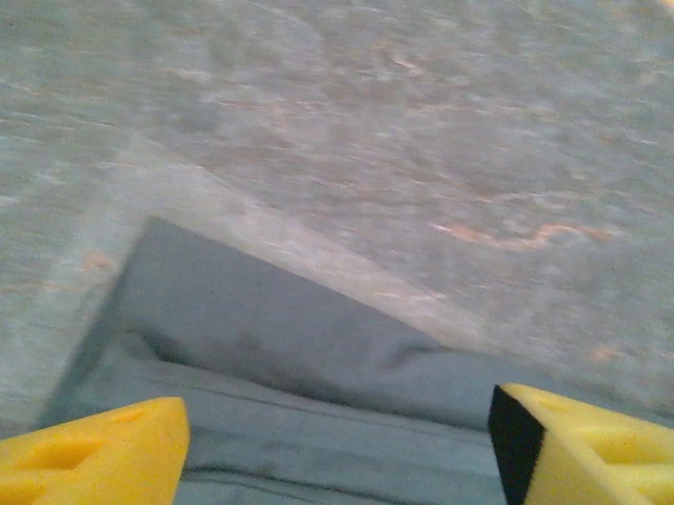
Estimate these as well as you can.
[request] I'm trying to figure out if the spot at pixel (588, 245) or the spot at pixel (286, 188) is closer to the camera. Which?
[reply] The spot at pixel (286, 188)
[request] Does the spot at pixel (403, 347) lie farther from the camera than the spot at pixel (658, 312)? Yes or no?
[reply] No
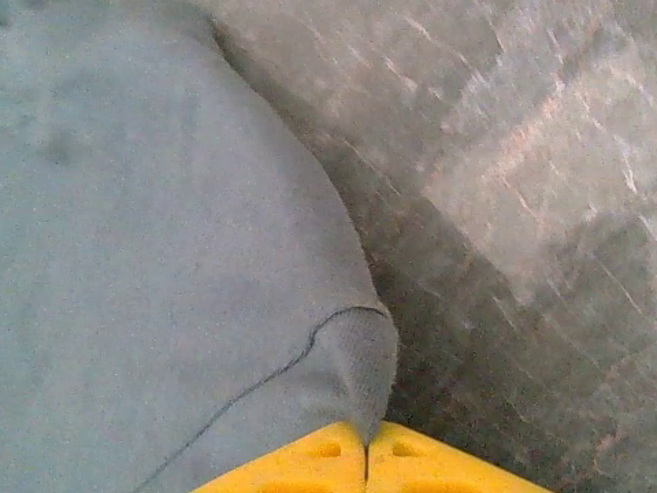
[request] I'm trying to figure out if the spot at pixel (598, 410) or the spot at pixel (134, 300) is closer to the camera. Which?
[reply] The spot at pixel (598, 410)
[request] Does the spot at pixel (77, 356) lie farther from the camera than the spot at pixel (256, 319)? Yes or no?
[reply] Yes
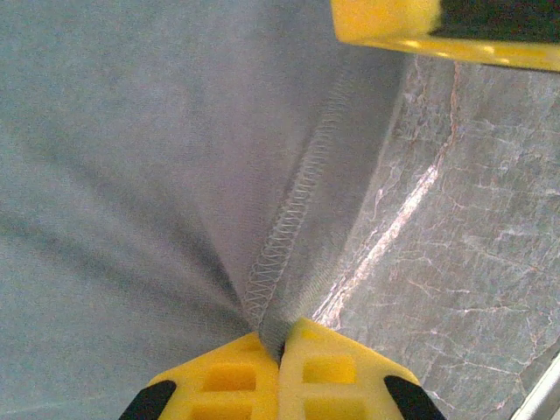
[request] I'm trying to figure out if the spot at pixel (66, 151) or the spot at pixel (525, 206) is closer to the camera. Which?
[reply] The spot at pixel (66, 151)
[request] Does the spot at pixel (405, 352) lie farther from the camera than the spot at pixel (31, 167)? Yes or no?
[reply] Yes
